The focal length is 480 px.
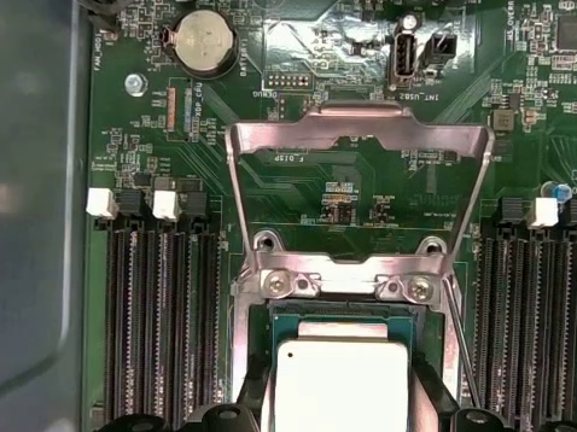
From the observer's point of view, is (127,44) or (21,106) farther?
(127,44)

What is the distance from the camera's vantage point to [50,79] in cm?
14.9

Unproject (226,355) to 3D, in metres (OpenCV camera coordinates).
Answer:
(-0.021, 0.048, 0.165)

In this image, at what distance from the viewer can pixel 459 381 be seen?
15.8 cm

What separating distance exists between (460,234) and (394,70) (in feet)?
0.191

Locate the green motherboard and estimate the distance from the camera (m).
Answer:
(330, 190), 0.162 m

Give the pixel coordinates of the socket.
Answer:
(260, 330)

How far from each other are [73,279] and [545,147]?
16.5 centimetres

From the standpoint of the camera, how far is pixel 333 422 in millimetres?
154

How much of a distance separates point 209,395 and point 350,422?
4.9 centimetres

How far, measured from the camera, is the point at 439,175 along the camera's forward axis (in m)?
0.159

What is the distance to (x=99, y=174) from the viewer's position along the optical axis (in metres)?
0.169

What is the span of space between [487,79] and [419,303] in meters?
0.079

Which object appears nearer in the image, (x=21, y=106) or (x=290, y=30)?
(x=21, y=106)

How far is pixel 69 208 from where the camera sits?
162 millimetres

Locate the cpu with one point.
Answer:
(342, 395)

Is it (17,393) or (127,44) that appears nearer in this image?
(17,393)

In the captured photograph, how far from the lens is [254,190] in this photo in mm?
164

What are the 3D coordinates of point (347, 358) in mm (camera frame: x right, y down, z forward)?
(19, 46, 153)

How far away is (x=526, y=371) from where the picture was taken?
0.155 m
